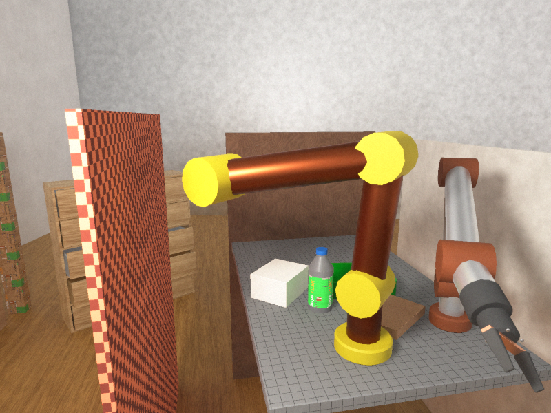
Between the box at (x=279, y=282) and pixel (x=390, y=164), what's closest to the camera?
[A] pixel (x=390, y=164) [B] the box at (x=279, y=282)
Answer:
A
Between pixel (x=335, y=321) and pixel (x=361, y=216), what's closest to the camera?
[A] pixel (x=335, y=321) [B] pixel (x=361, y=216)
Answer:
B
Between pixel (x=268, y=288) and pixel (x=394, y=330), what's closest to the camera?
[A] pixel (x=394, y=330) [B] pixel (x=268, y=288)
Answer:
A
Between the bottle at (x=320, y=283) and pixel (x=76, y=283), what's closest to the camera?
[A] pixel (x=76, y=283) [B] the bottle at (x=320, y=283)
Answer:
B
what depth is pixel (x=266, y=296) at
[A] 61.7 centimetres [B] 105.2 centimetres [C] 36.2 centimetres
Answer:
B
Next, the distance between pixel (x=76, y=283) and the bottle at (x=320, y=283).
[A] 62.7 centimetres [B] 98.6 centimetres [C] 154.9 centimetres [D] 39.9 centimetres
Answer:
C
